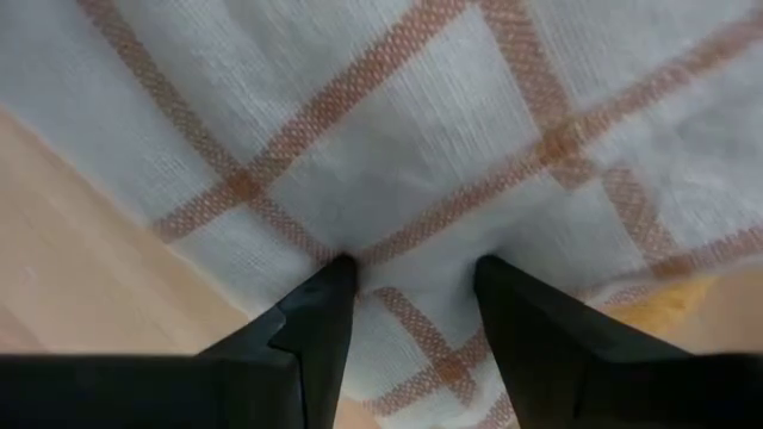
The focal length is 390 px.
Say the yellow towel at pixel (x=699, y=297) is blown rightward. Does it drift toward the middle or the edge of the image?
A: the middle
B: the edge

B: the edge

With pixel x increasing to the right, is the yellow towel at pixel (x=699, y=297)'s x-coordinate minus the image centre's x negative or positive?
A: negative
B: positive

B: positive

